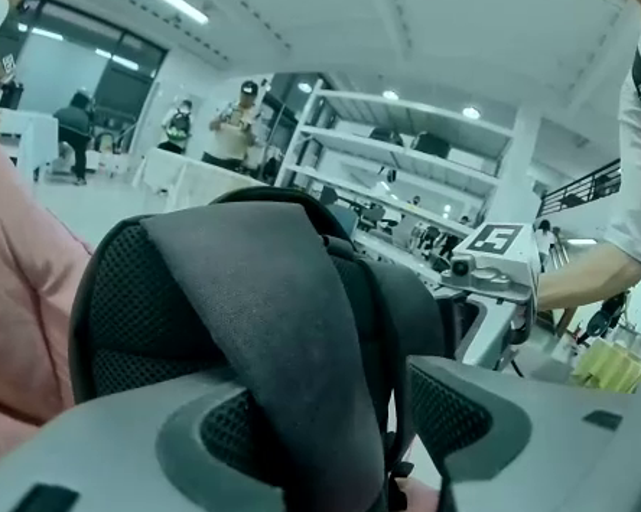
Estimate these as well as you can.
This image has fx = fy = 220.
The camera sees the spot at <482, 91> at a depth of 5.7 ft.
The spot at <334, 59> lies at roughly 8.2 ft from the camera.
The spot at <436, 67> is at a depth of 6.0 ft.
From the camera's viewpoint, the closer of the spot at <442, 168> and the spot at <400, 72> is the spot at <442, 168>.
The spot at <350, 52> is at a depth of 7.4 ft.
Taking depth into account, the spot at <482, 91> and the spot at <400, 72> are 3.5 ft apart.
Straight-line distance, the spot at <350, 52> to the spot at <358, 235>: 8.4 ft.
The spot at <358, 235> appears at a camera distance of 6.4 ft.
